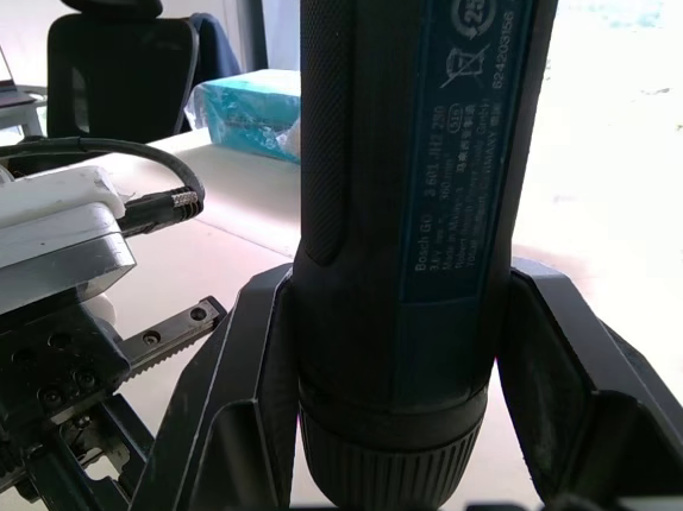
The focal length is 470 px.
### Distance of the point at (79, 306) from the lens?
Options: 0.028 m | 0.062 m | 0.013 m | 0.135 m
0.135 m

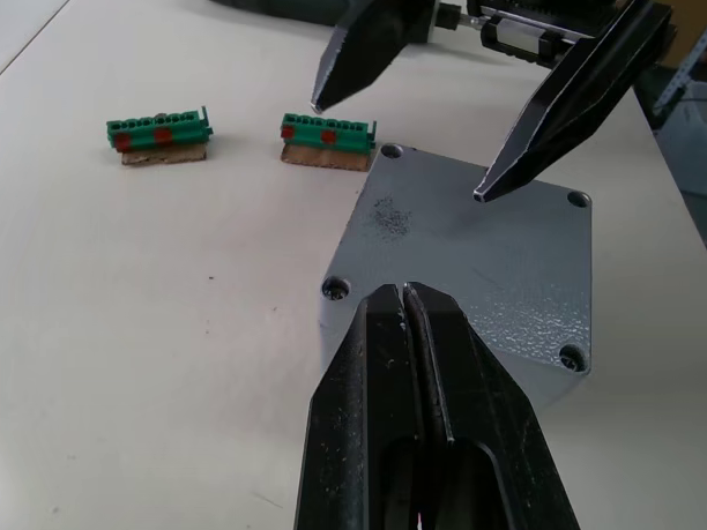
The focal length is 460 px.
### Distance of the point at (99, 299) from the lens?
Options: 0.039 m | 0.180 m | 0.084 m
0.180 m

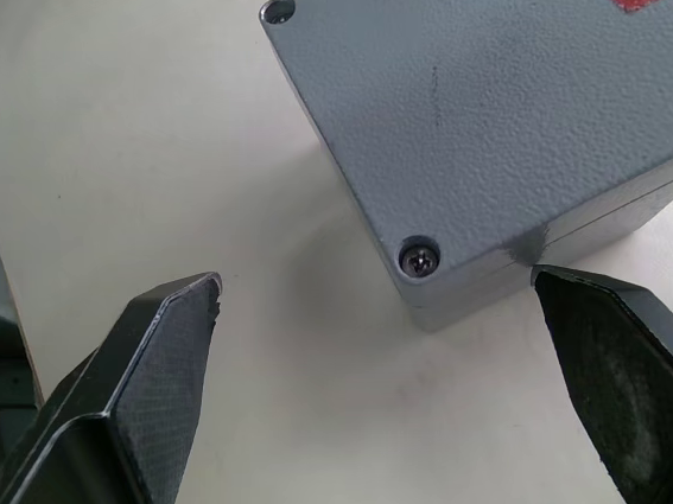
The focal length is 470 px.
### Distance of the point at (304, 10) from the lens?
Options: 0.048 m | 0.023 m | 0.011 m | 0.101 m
0.101 m

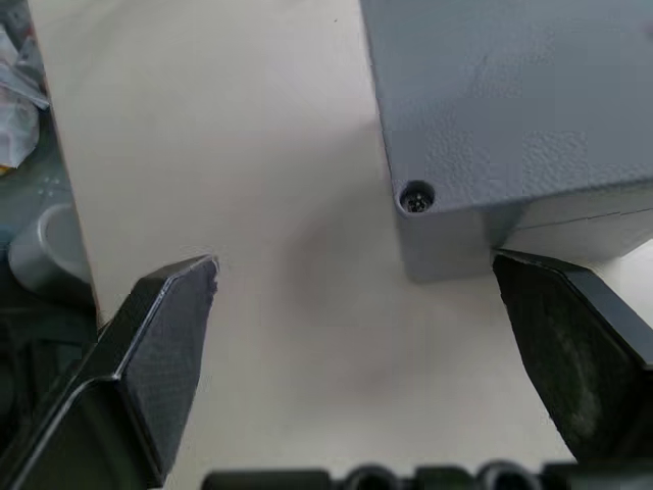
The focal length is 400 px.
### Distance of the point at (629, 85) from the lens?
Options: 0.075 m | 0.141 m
0.075 m

